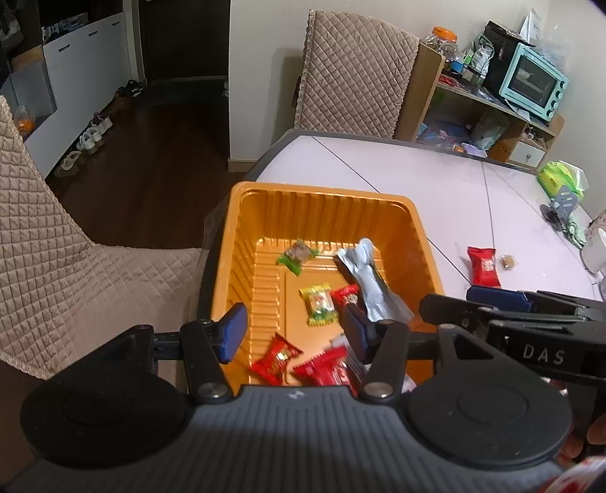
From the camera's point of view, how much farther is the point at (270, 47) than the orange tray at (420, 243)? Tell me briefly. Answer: Approximately 0.758 m.
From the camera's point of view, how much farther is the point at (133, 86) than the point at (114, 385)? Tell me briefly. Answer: Approximately 2.071 m.
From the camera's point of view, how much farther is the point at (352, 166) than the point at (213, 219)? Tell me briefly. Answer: Approximately 0.099 m.
